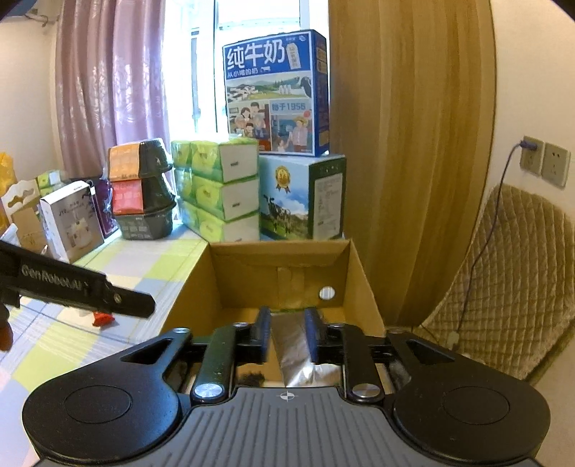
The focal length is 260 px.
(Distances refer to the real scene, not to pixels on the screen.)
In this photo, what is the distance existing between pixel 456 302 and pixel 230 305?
654mm

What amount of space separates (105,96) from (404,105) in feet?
5.49

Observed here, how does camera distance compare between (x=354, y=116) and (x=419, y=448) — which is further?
(x=354, y=116)

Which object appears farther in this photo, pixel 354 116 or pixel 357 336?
pixel 354 116

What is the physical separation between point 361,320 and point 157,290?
393mm

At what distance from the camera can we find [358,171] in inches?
26.30

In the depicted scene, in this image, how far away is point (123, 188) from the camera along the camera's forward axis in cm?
59.1

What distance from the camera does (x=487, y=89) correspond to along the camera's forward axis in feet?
1.67

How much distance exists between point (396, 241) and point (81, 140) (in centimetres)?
205.0

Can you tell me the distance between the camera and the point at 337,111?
0.59 meters

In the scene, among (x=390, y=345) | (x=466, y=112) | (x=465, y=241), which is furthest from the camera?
(x=465, y=241)

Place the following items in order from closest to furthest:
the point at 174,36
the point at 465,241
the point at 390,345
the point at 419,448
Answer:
the point at 419,448 < the point at 390,345 < the point at 465,241 < the point at 174,36

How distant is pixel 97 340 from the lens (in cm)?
36.8

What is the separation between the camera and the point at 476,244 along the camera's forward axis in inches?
24.17

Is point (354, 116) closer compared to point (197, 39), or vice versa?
point (354, 116)

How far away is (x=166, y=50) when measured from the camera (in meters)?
1.13

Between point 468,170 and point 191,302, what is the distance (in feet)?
2.58

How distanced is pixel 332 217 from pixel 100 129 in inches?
64.20

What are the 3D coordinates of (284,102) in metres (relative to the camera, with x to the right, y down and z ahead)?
(-0.005, -0.305, 0.507)

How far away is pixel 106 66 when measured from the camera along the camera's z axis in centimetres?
110.6

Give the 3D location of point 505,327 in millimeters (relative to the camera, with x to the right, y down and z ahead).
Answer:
(516, 187, 460)

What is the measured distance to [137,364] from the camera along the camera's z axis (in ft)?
0.20

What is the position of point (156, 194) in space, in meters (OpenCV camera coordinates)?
(-0.334, -0.135, 0.625)
